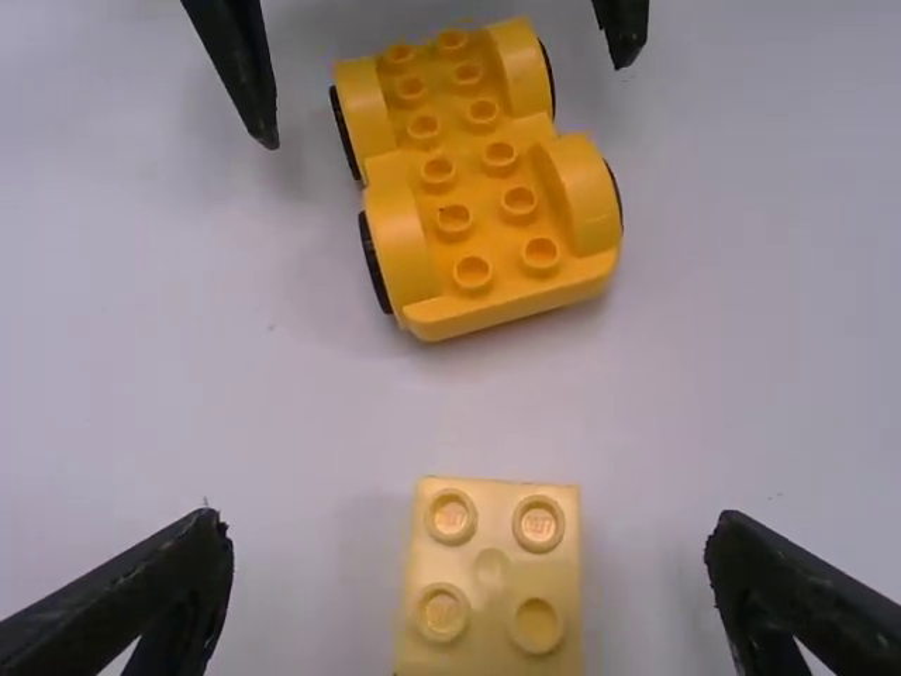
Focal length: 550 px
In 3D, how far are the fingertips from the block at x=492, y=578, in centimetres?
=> About 0.8 cm straight-line.
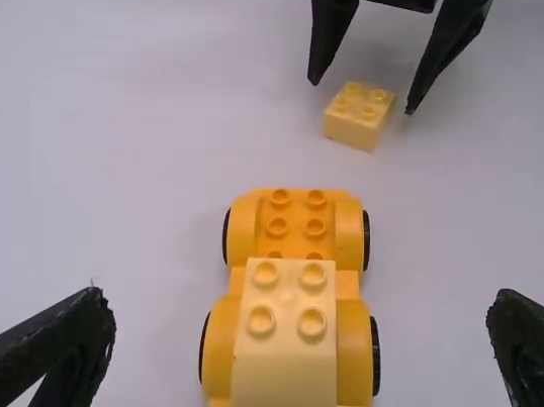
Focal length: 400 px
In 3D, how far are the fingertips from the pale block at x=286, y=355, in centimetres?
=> About 3.4 cm straight-line.
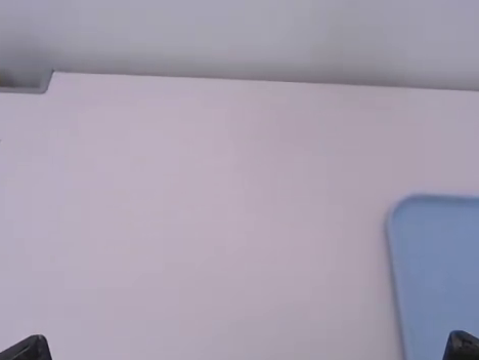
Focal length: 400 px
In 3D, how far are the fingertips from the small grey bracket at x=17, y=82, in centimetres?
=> About 43.6 cm straight-line.
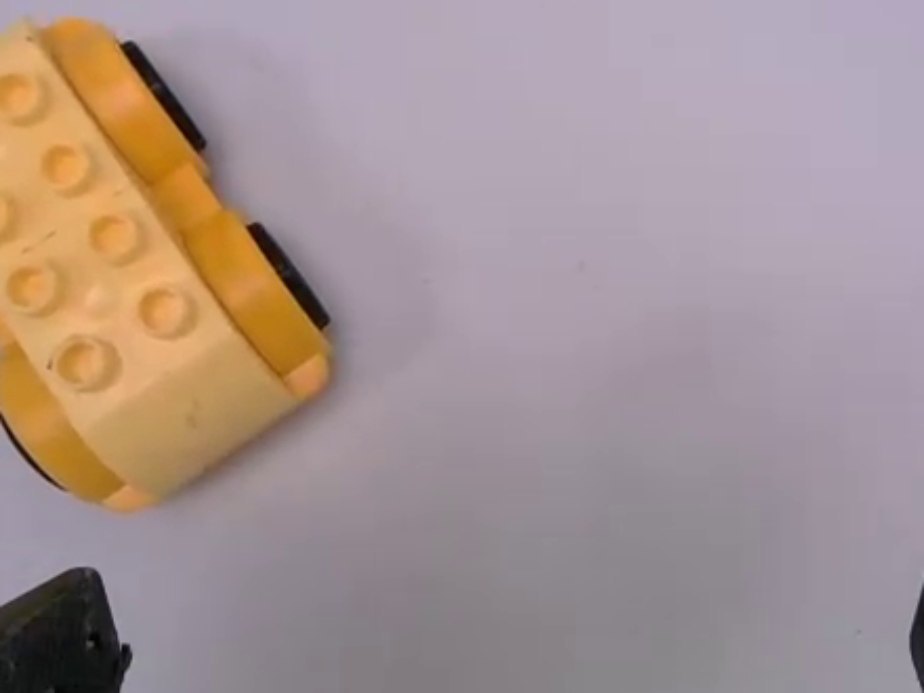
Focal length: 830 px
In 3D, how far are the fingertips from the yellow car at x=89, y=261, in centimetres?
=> About 9.9 cm straight-line.
